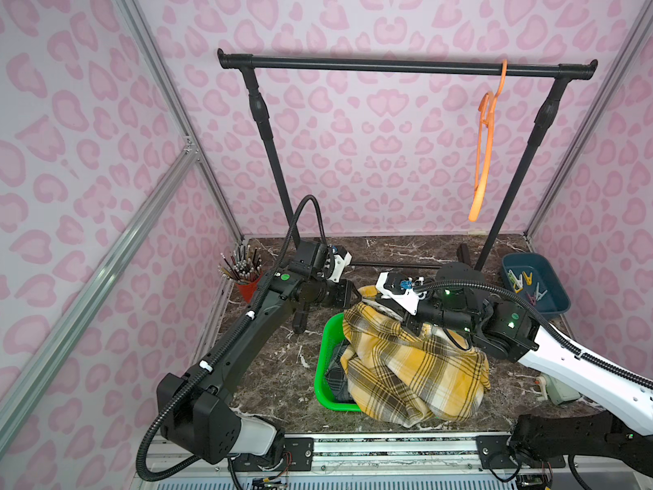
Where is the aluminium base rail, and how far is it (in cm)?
(337, 456), 76.5 cm
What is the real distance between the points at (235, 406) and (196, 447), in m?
0.446
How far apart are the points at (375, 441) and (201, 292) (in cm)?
72.0
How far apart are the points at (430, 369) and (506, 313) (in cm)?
28.4
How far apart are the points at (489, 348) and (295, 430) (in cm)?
58.3
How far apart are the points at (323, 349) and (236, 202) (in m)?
0.678
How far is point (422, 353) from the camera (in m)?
0.717
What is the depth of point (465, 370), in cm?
63.8
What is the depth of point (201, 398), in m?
0.402
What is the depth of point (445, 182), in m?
1.099
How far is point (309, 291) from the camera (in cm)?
59.1
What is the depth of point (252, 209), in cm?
118.5
